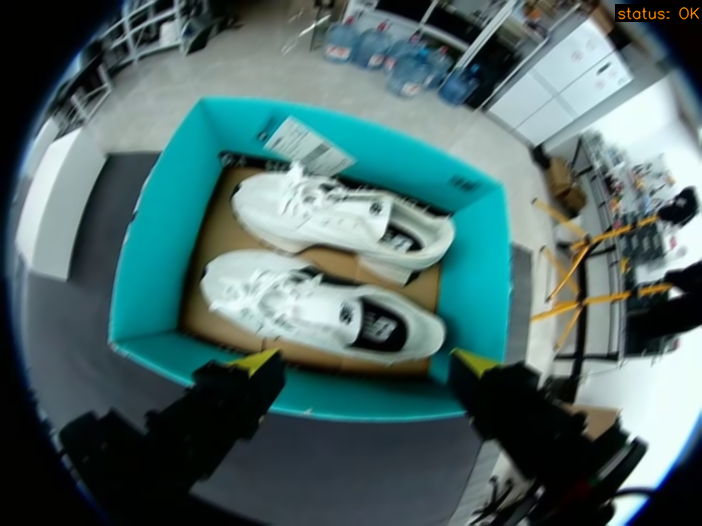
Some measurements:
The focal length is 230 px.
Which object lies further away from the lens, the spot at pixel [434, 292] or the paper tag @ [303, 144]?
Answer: The spot at pixel [434, 292].
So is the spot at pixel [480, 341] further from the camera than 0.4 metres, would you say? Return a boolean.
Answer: False
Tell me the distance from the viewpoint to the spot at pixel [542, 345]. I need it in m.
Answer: Approximately 1.474 metres.
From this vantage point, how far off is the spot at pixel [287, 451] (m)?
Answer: Approximately 0.258 metres.
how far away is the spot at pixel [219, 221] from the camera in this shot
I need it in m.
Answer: Approximately 0.286 metres.
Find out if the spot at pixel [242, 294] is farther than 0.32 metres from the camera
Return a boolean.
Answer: False
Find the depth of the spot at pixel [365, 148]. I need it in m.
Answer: Approximately 0.251 metres.
